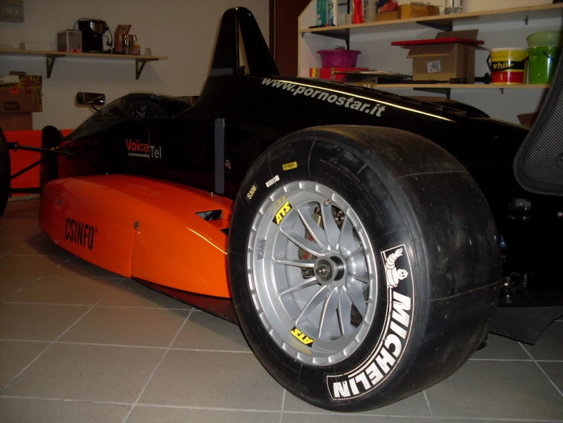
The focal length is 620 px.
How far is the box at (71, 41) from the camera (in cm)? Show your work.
Edge pixels: (56, 40), (81, 40)
Physical size ≈ 17.4 cm
Size in pixels = 81 - 56 = 25 px
Depth = focal length × physical size / size in pixels = 620 × 17.4 / 25 = 431.5 cm
